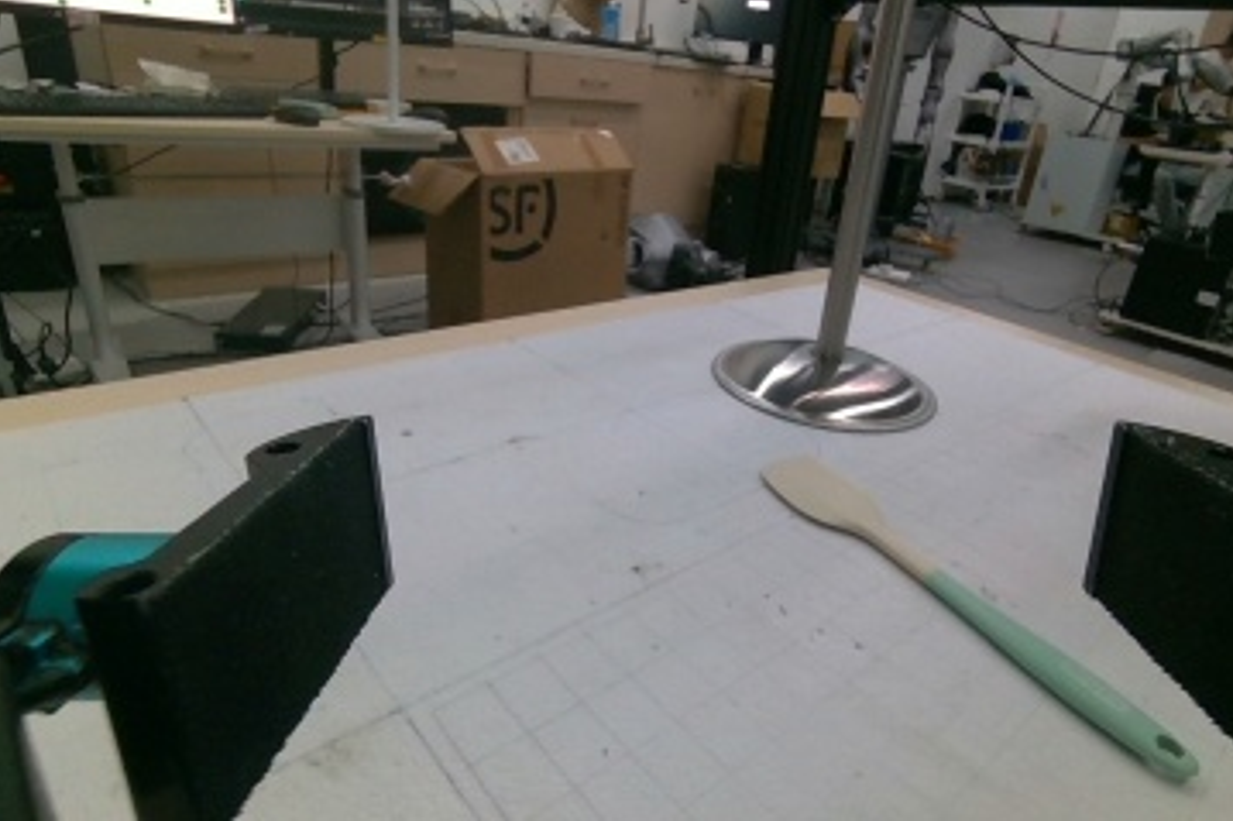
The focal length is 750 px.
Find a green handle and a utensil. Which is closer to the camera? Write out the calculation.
Green handle: pixel (1059, 675), depth ≈ 26.6 cm
Utensil: pixel (812, 486), depth ≈ 38.7 cm
Comparison: 26.6 < 38.7
Closer to the camera: green handle
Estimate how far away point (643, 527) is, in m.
0.34
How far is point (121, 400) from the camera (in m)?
0.40
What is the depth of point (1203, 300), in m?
2.78
